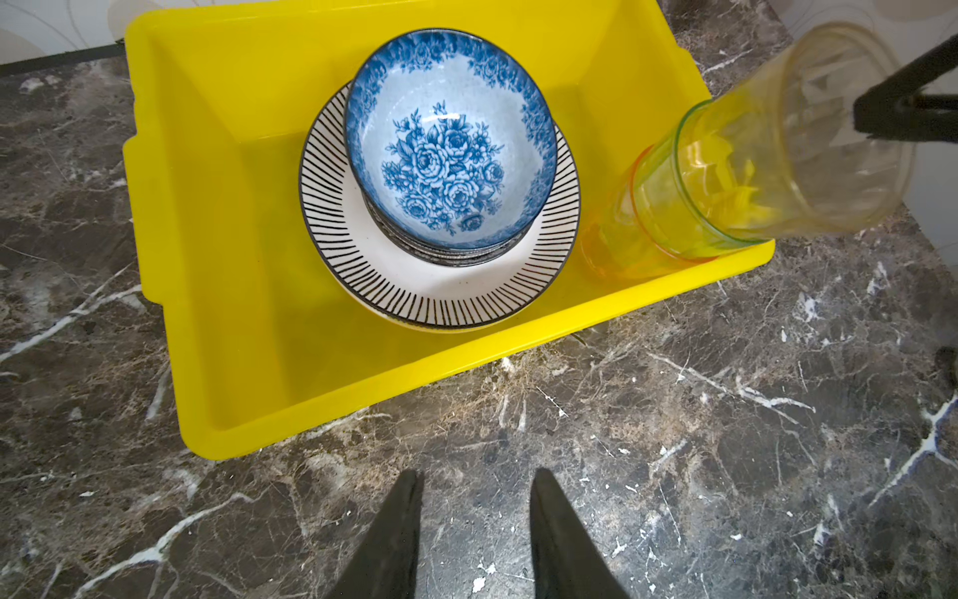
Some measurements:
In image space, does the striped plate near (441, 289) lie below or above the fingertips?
above
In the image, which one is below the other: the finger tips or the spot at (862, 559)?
the spot at (862, 559)
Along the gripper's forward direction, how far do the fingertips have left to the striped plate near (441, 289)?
16.6 cm
